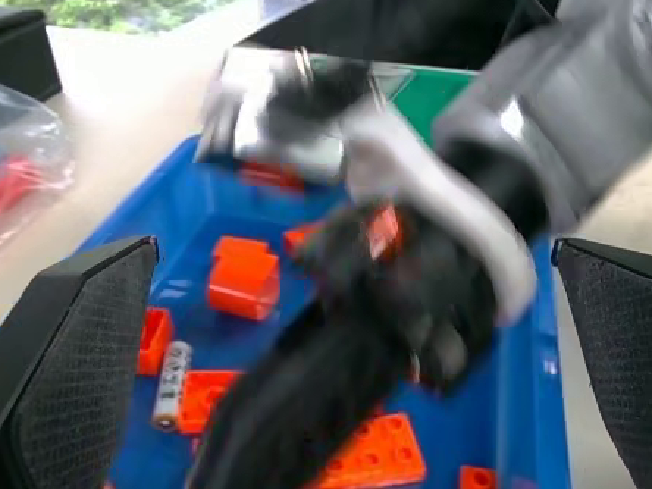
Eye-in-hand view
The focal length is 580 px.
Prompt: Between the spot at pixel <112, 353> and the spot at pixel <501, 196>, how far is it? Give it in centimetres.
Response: 12.6 centimetres

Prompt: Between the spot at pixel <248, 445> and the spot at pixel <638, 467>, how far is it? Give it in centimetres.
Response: 9.6 centimetres

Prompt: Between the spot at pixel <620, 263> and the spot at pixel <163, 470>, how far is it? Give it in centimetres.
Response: 21.6 centimetres

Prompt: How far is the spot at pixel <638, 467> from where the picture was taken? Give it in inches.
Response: 3.2 inches or so.

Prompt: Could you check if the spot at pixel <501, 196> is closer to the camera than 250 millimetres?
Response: yes

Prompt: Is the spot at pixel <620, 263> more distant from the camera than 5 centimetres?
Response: yes

